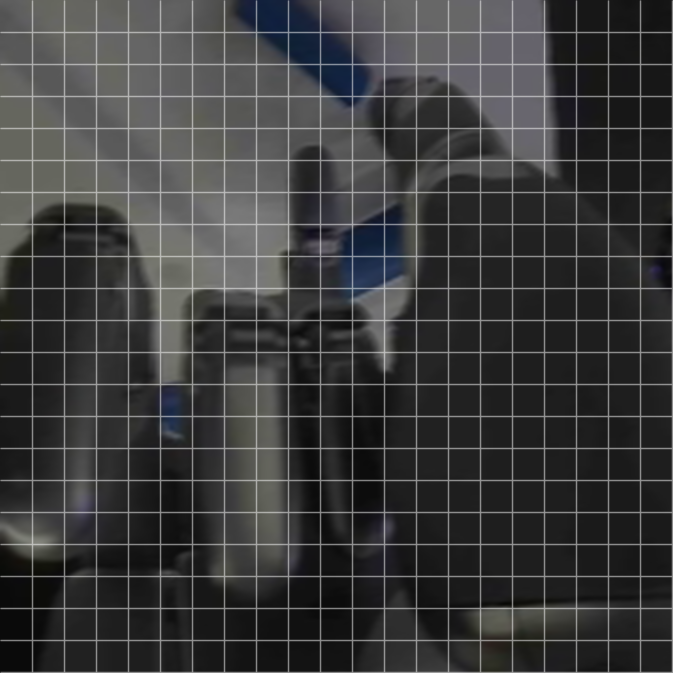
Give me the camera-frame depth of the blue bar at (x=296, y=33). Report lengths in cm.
11.6 centimeters
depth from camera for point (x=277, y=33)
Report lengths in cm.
11.5 centimeters
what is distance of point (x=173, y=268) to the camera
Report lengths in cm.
20.9 centimeters
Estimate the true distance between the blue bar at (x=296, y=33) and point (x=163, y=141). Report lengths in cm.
6.9 centimeters
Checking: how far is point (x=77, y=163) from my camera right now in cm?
15.0 centimeters
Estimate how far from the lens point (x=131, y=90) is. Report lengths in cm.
13.5 centimeters
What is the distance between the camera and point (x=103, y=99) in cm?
13.4 centimeters
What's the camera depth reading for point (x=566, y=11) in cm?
13.4 centimeters
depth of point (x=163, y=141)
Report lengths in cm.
15.4 centimeters
